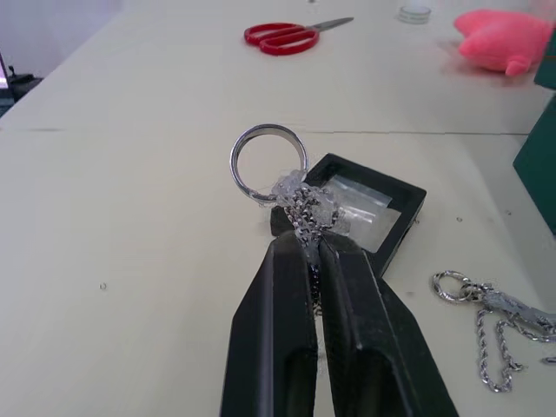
| excess range of pixel (465, 145) relative to pixel (503, 241) | 0.067 m |
| distance camera to pixel (397, 249) | 0.201 m |
| estimated depth of pixel (502, 62) | 0.334 m |
| range pixel (512, 386) to pixel (60, 138) | 0.363 m |
